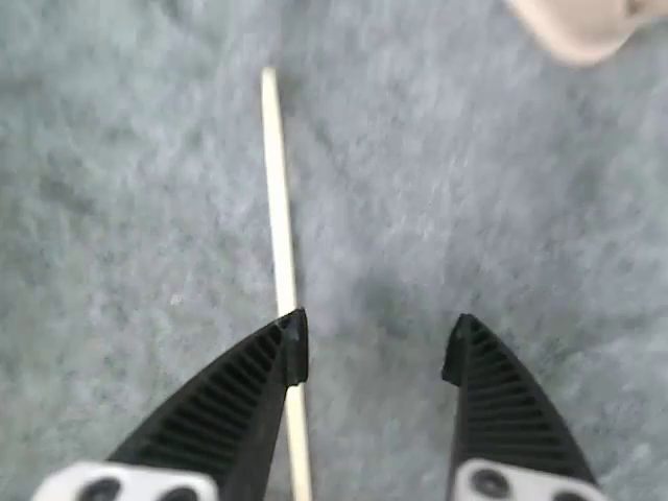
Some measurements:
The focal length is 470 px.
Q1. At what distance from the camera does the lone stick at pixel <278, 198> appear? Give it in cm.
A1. 15.6 centimeters

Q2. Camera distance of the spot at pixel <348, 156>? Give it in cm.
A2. 15.8 centimeters

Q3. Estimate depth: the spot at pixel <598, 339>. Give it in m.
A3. 0.177 meters

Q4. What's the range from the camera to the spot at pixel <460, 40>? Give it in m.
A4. 0.158 meters

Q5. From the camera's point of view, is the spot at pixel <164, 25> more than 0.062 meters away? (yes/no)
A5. yes

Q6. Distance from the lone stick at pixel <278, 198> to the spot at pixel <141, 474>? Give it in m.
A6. 0.099 meters

